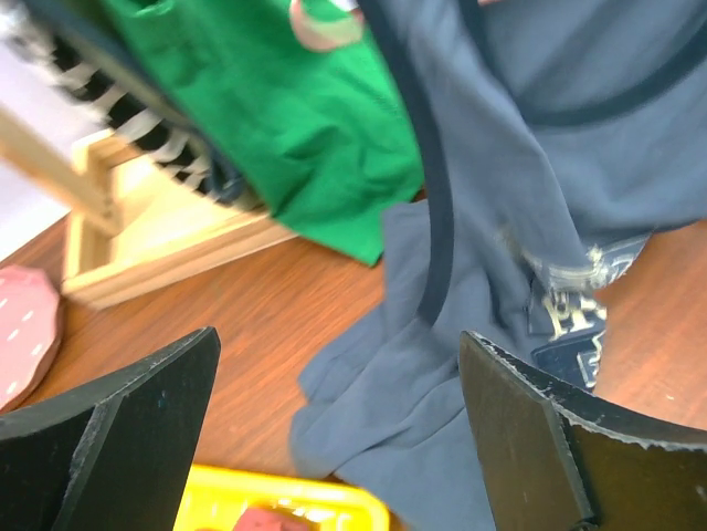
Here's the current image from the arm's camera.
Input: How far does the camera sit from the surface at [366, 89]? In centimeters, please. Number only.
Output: 44.3
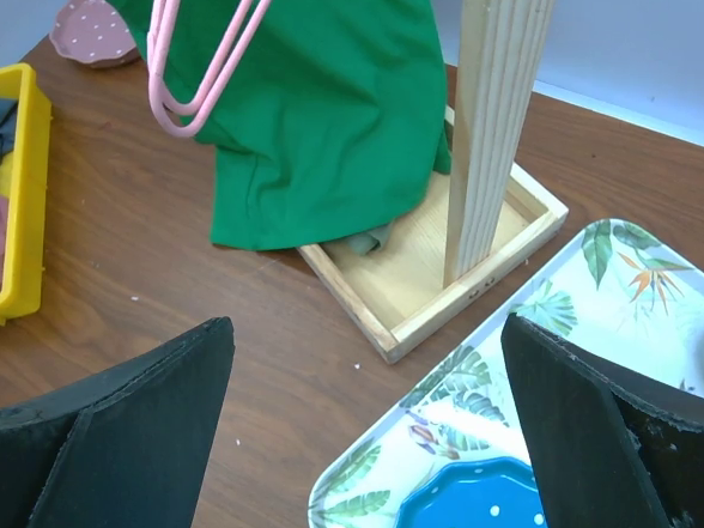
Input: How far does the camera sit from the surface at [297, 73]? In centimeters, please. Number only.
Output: 47.1
